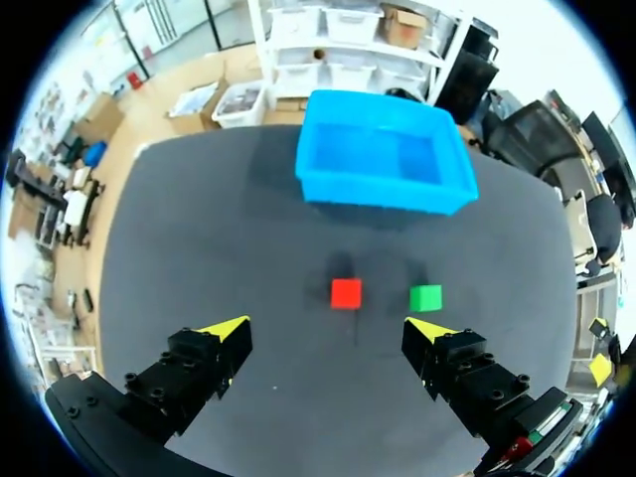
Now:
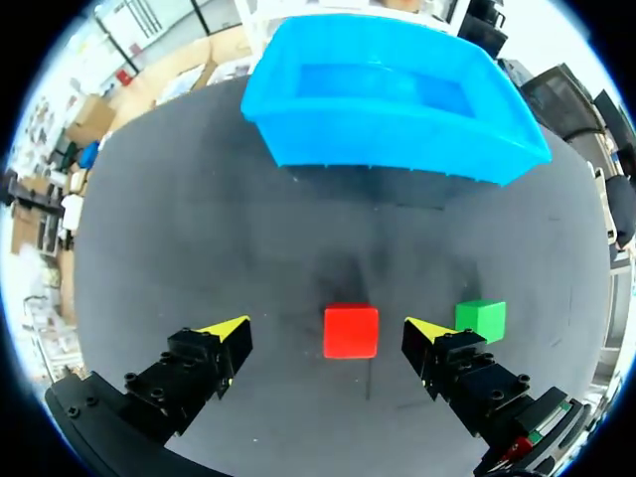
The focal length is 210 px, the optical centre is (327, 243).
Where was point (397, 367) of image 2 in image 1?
[373, 323]
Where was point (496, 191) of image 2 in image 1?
[443, 219]
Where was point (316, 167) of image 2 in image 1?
[326, 203]
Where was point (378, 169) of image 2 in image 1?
[363, 206]
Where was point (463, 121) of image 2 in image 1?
[409, 183]
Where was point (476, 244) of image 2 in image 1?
[424, 252]
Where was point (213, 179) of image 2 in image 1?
[260, 202]
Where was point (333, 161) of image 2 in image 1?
[339, 201]
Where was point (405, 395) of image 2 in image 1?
[379, 345]
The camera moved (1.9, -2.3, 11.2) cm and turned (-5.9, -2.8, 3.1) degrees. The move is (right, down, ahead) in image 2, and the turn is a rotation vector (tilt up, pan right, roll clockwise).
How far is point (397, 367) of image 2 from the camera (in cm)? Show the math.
In image 1: (373, 323)
Lens distortion: too large to triangulate
Depth ≈ 12.9 cm
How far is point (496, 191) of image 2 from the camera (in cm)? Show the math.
In image 1: (443, 219)
Lens distortion: too large to triangulate
Depth ≈ 15.1 cm
